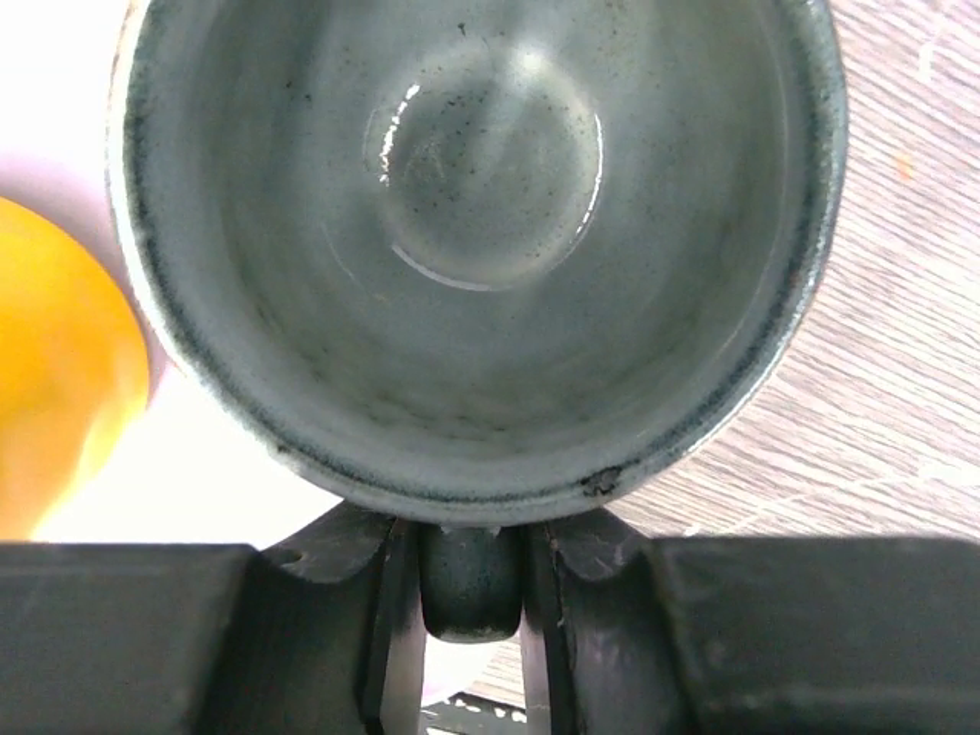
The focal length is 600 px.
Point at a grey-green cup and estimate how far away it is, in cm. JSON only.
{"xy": [481, 251], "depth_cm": 11.5}
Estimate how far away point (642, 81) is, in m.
0.097
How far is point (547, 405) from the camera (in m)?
0.093
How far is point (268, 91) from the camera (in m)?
0.087
